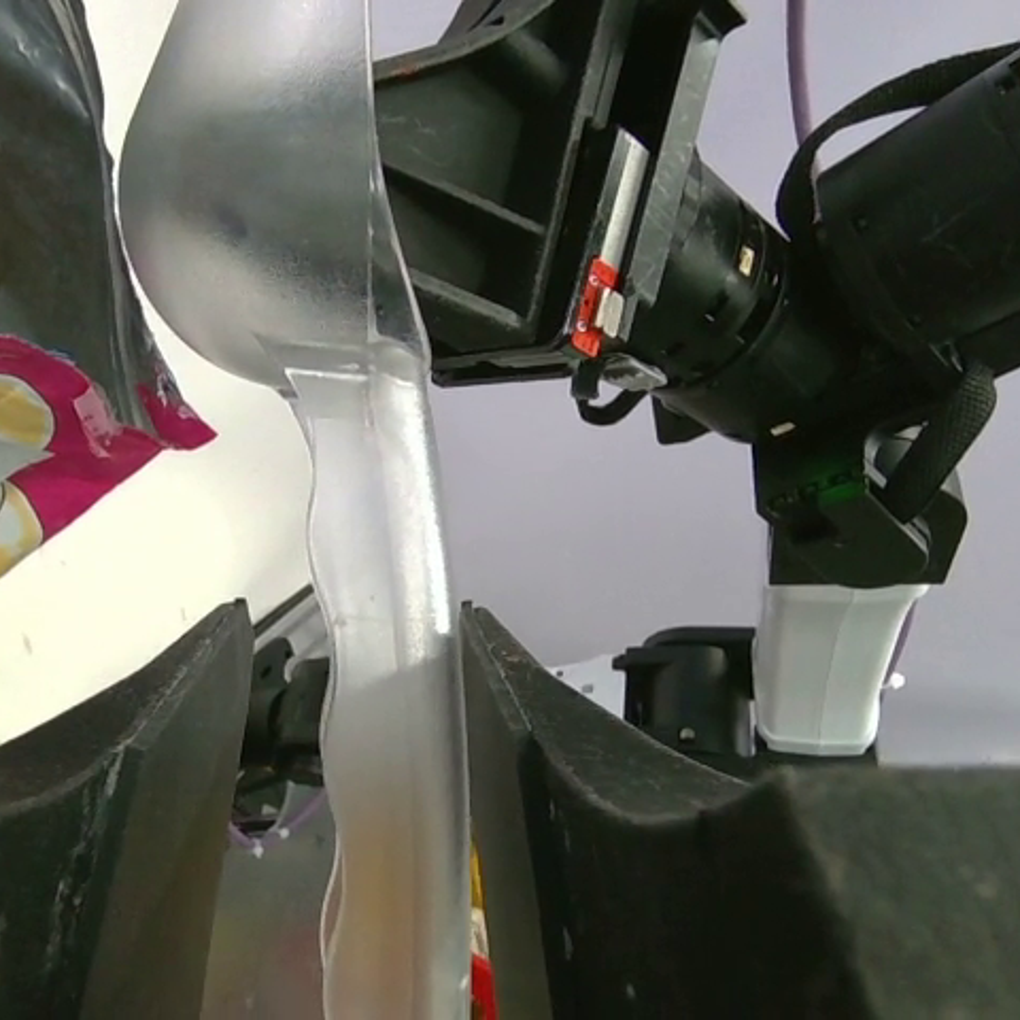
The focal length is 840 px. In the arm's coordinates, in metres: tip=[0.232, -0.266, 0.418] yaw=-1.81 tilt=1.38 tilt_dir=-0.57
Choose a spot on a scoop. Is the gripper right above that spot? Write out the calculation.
Scoop: at (253, 202)
Going straight down, the gripper lands: left of the image
Offset right in the image ≈ -0.045 m (as if seen from straight overhead; perspective puts the point's pixel right of the landing spot)
Offset up in the image ≈ 0.055 m
Image right, in the arm's axes = (cos(yaw), sin(yaw)) = (cos(-1.81), sin(-1.81)) = (-0.237, -0.972)
Image up, in the arm's axes = (-sin(yaw), cos(yaw)) = (0.972, -0.237)
Move = offset right × image right + offset up × image up = -0.045 × (-0.237, -0.972) + 0.055 × (0.972, -0.237) = (0.064, 0.031) m
New position = tip + move = (0.232, -0.266) + (0.064, 0.031) = (0.296, -0.235) m
Distance to move = √(0.064² + 0.031²) = 0.071 m
Lined up (within 0.02 m)? 0.071 ≥ 0.02, so no
